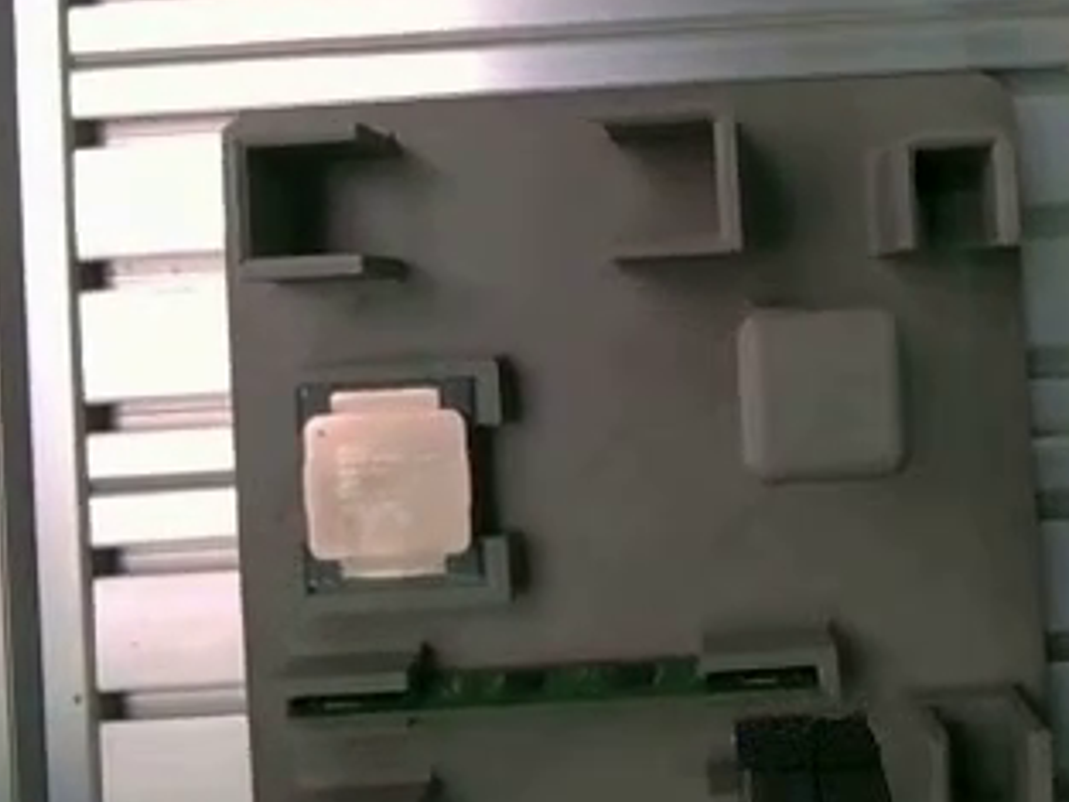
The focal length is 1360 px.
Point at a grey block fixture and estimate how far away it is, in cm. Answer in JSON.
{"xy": [630, 387], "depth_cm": 37.2}
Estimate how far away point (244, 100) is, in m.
0.380
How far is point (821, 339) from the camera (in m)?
0.235
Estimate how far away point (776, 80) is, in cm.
38.1
